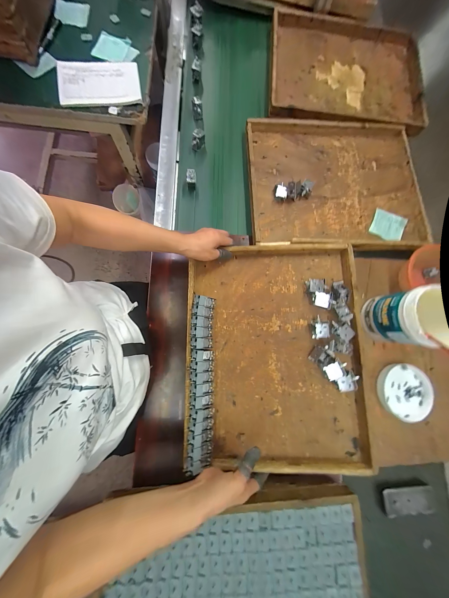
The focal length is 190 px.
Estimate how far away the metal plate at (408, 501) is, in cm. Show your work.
Edges: (383, 504), (434, 498)
Physical size ~ 11.8 cm
Apparent size = sqrt((434 - 383)**2 + (504 - 498)**2) = 51 px
Distance = focal length * physical size / apparent size = 190 * 11.8 / 51 = 44.0 cm
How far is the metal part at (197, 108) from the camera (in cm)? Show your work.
Edges: (196, 96), (198, 120)
Physical size ~ 7.4 cm
Apparent size = sqrt((198 - 196)**2 + (120 - 96)**2) = 24 px
Distance = focal length * physical size / apparent size = 190 * 7.4 / 24 = 58.6 cm
